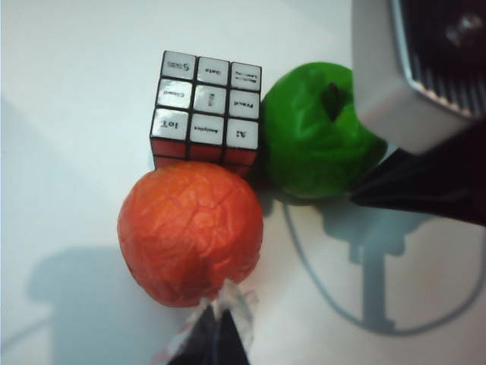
Q: How far are the pincers' tips from the apple at 320,148?
A: 11.3 cm
Q: Euclidean distance, fingertips → the cube?
A: 11.7 cm
Q: How far do I need to slide sideways to line up with the orange fruit?
A: left: 1.6 cm
Q: Along the approach direction, how far is the orange fruit past the fingertips?
A: 5.6 cm
